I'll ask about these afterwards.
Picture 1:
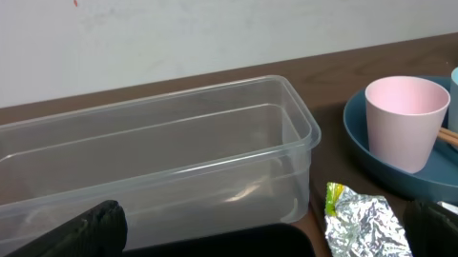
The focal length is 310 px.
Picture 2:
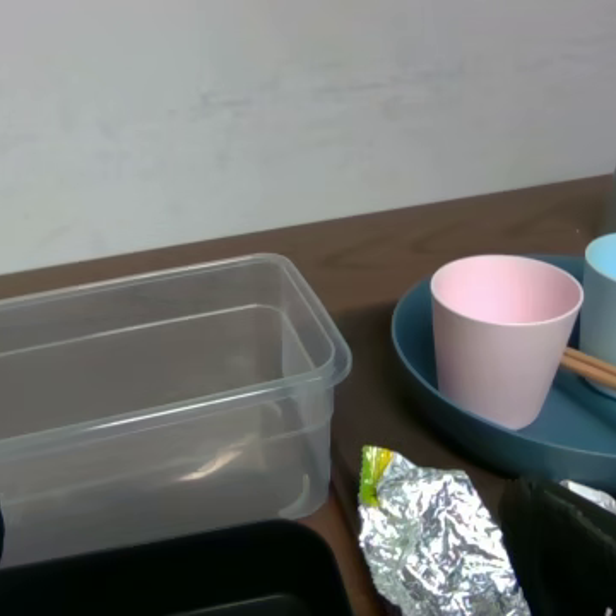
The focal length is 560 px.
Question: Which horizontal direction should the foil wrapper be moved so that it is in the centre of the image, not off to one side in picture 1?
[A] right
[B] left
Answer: B

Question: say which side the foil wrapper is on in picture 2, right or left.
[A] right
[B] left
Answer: A

